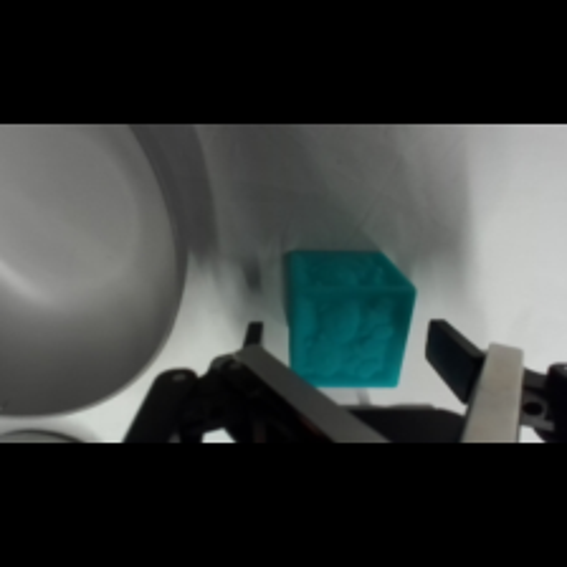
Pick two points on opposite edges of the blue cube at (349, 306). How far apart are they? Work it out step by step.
True size ≈ 7.0 cm
Edge pixels: (349, 251), (349, 386)
Size in the image = 386 - 251 = 135 px
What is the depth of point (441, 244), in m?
0.172
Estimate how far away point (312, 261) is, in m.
0.160
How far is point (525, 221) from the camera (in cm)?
16.7
